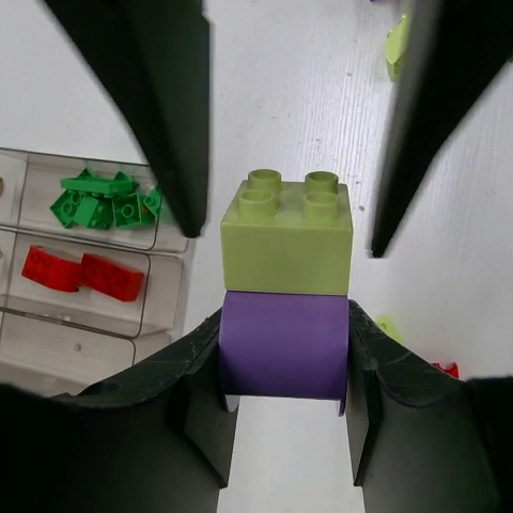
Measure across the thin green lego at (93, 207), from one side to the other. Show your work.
Real span ≈ 3.2 cm
Edge pixels: (92, 228), (95, 197)
Apparent span = √((95 − 92)² + (228 − 197)²) = 31 px
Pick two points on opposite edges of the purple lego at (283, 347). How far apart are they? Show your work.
Real span ≈ 2.6 cm
Edge pixels: (281, 396), (286, 294)
Apparent span = √((286 − 281)² + (396 − 294)²) = 102 px
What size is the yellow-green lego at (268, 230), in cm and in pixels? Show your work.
Real span ≈ 3.2 cm
Edge pixels: (221, 229), (351, 234)
Apparent span = √((351 − 221)² + (234 − 229)²) = 130 px
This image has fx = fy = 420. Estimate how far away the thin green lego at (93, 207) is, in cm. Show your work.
Distance = focal length × real span / apparent span = 420 × 3.2 / 31 = 43.4 cm
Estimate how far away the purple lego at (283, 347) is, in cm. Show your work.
Distance = focal length × real span / apparent span = 420 × 2.6 / 102 = 10.7 cm
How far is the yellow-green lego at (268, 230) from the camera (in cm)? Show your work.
Distance = focal length × real span / apparent span = 420 × 3.2 / 130 = 10.3 cm
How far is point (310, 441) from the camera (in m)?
0.394
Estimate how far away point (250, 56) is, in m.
0.421
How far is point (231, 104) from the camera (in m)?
0.424
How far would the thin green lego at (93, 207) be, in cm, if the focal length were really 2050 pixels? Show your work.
Distance = focal length × real span / apparent span = 2050 × 3.2 / 31 = 211.6 cm
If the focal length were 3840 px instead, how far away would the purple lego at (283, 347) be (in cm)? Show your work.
Distance = focal length × real span / apparent span = 3840 × 2.6 / 102 = 97.9 cm
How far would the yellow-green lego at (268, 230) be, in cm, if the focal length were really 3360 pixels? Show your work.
Distance = focal length × real span / apparent span = 3360 × 3.2 / 130 = 82.7 cm
